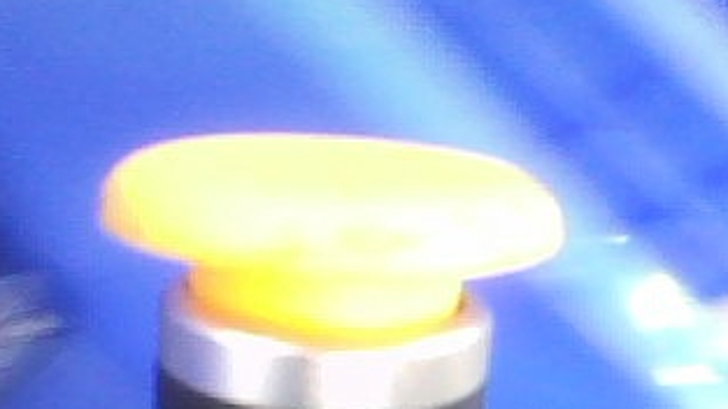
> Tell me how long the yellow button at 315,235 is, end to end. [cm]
3.6 cm
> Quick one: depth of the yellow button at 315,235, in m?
0.086 m
